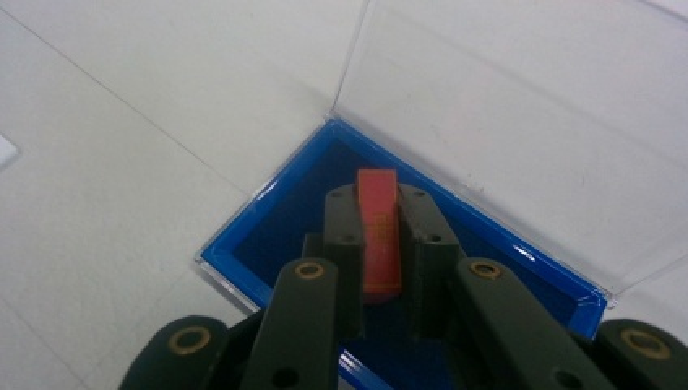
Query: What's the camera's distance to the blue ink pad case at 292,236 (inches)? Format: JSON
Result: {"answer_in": 5.4}
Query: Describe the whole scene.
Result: A dark gripper with brass-coloured rings at its joints reaches in from the bottom of the view, with a red block between its fingers. Beneath it is a blue case with its clear lid open. The case sits on a pale surface marked with thin lines.
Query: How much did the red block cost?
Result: Can't tell from the photo.
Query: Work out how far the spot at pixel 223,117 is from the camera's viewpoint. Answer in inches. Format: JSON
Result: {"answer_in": 7.0}
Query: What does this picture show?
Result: A dark robotic gripper holds a small red block over an open blue case with a clear lid on a pale surface.
